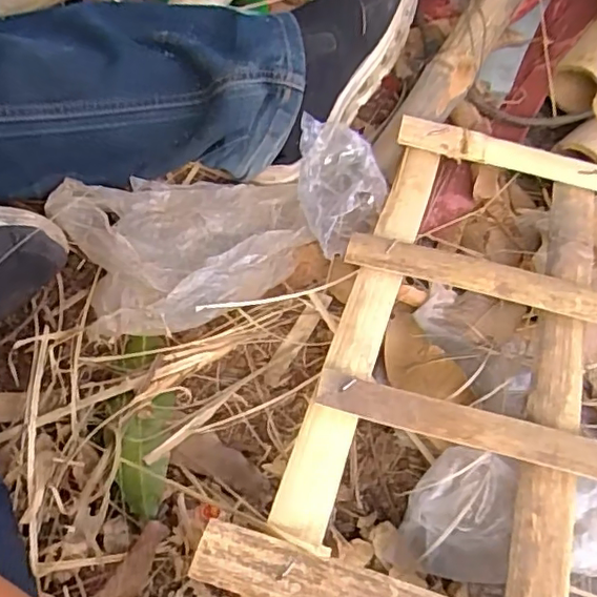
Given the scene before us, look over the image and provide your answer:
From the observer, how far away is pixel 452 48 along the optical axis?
576mm

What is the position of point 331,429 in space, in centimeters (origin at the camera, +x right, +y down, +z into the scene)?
(2.0, 7.9, 36.5)

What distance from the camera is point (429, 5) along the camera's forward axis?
739 millimetres

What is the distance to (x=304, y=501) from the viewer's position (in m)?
0.340

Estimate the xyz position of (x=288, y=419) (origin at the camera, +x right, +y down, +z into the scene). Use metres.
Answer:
(-0.007, 0.090, 0.451)

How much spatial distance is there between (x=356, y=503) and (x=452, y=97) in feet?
1.249

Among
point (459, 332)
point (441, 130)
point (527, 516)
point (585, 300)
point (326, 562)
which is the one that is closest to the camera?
point (326, 562)

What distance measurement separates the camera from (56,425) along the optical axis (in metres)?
0.454

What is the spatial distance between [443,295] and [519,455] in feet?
0.541

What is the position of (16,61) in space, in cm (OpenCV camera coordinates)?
(-22.0, -18.5, 47.4)

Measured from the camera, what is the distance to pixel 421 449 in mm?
433

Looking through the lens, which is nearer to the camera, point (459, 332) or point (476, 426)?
point (476, 426)

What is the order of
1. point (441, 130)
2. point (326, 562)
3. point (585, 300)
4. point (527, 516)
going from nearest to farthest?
point (326, 562)
point (527, 516)
point (585, 300)
point (441, 130)

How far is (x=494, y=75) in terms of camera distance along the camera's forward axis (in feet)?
2.217

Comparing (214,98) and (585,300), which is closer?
(585,300)

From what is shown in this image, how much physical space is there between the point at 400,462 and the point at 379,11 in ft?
1.408

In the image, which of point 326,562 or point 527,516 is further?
point 527,516

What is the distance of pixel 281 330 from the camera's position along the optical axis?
0.494 m

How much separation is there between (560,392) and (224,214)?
1.001 feet

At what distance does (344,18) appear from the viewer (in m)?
0.583

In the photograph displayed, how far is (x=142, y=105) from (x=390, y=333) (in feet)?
0.920

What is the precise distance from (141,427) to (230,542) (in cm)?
14.8

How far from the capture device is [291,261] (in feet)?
1.664
